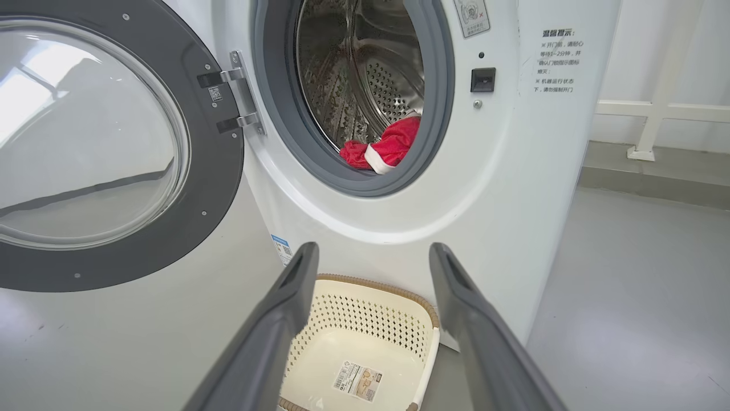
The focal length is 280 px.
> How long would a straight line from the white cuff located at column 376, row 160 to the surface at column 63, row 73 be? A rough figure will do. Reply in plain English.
About 44 centimetres, straight-line.
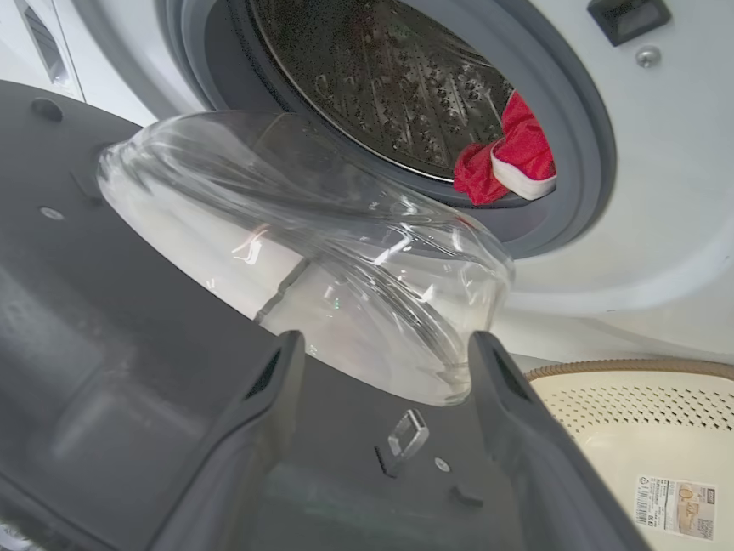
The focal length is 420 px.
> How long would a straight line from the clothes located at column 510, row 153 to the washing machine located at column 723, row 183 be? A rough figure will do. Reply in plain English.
About 19 centimetres, straight-line.
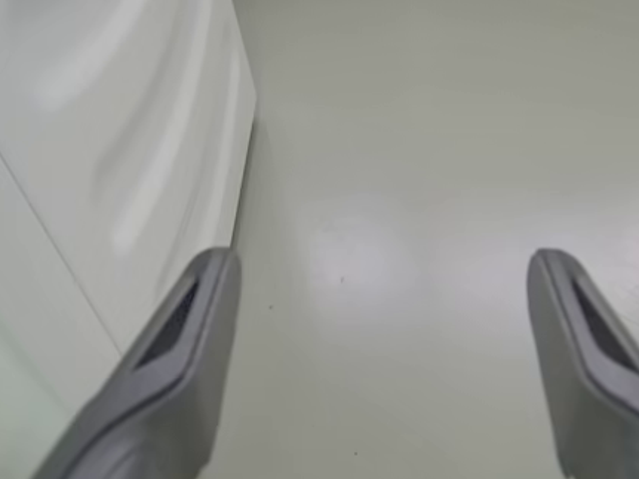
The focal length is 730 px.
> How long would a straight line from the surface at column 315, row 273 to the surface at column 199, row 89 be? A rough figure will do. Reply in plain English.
About 17 centimetres, straight-line.
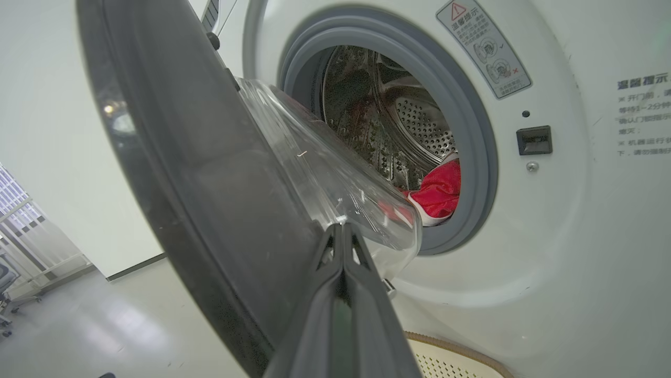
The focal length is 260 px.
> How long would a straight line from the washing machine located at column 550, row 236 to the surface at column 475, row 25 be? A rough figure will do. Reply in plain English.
About 19 centimetres, straight-line.
